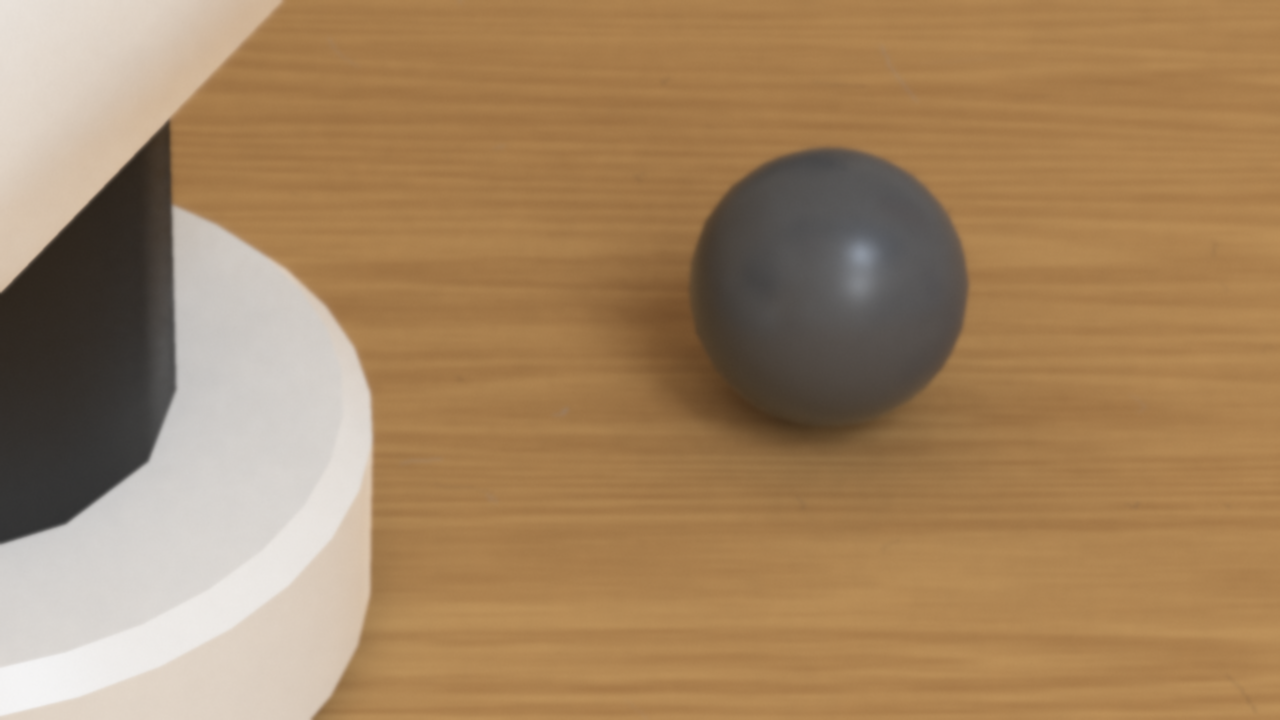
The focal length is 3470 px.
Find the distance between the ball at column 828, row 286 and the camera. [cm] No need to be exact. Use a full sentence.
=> The distance from the camera to the ball at column 828, row 286 is 51 cm.
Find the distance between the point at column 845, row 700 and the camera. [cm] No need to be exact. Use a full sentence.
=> The distance from the camera to the point at column 845, row 700 is 48 cm.
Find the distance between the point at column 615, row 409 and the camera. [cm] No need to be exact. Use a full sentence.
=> The distance from the camera to the point at column 615, row 409 is 54 cm.
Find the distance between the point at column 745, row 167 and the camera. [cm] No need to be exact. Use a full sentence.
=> The distance from the camera to the point at column 745, row 167 is 60 cm.
